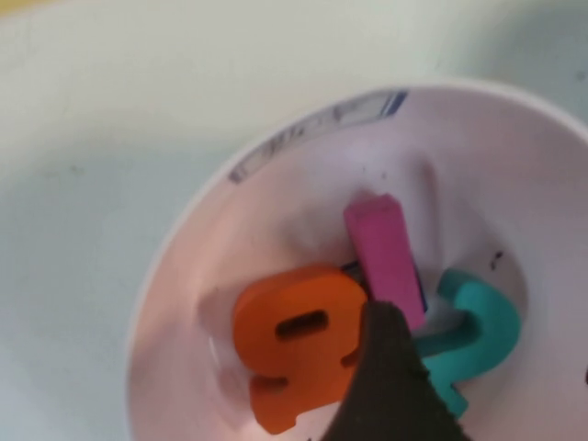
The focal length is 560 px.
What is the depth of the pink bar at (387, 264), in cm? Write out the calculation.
Actual size ≈ 1.4 cm
Endpoints: (363, 271), (412, 258)
Apparent size = √((412 - 363)² + (271 - 258)²) = 51 px
Depth = focal length × actual size / apparent size = 560 × 1.4 / 51 = 15.4 cm
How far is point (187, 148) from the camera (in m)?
0.151
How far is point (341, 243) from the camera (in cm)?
15.9
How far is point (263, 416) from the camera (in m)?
0.154
